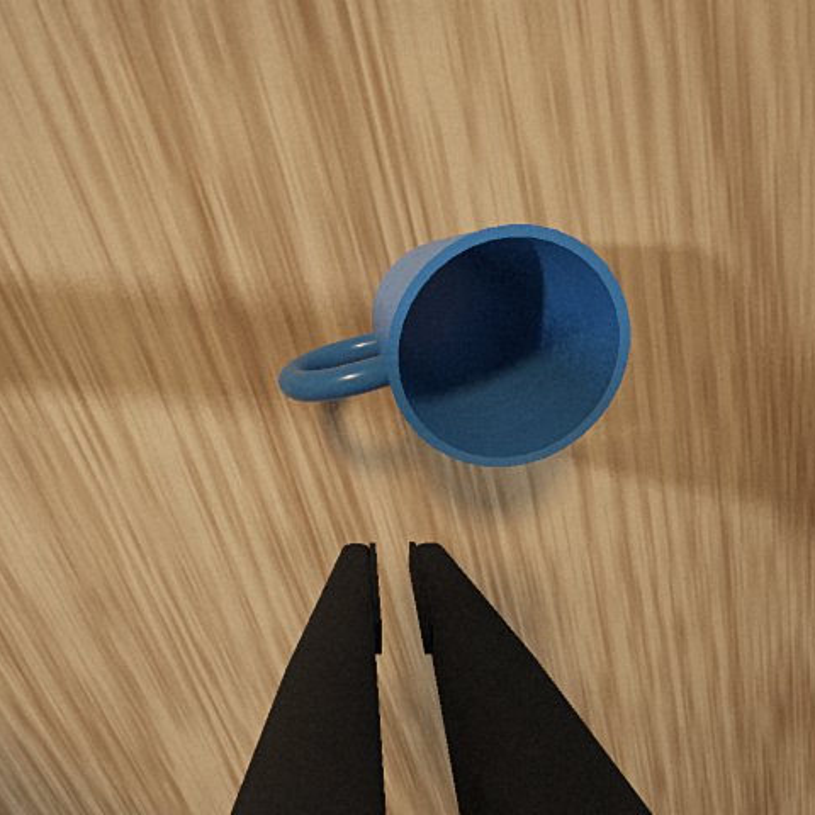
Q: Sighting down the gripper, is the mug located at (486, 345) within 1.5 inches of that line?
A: Nope.
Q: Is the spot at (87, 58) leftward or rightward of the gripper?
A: left
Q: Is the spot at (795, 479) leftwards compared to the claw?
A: Nope.
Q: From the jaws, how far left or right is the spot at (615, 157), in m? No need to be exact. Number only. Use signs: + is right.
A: +0.10
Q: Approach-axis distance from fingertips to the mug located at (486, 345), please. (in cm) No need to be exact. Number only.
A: 9
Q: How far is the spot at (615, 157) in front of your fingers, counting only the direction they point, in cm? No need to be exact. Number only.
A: 10
